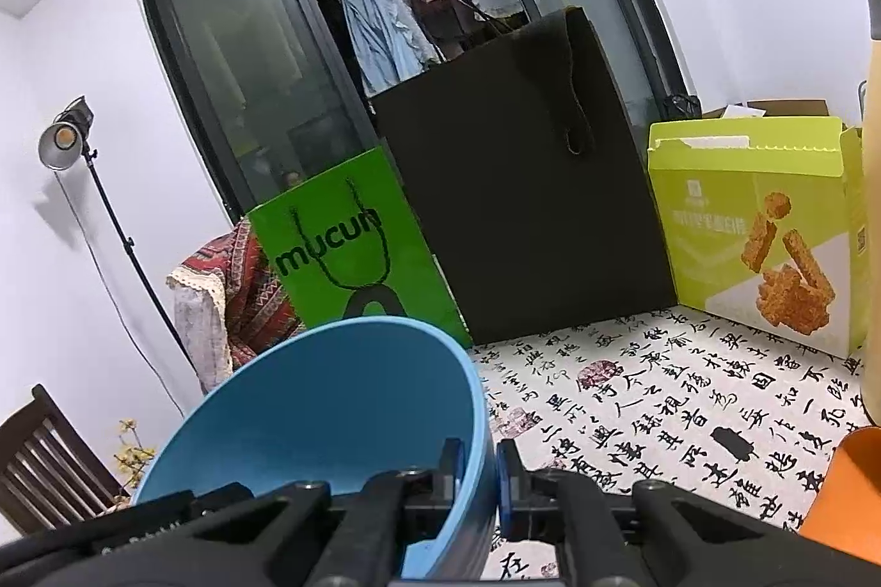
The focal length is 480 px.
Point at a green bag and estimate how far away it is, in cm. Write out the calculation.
Location: (343, 243)
Opposite edges: (293, 308), (425, 244)
Size in pixels = √((425 - 293)² + (308 - 244)²) = 147 px
True size ≈ 17.4 cm
Depth = focal length · true size / size in pixels = 480 · 17.4 / 147 = 56.8 cm
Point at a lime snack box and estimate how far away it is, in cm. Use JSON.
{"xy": [759, 200], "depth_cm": 33.4}
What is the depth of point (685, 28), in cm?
206.8
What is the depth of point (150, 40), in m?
1.36
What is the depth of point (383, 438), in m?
0.19
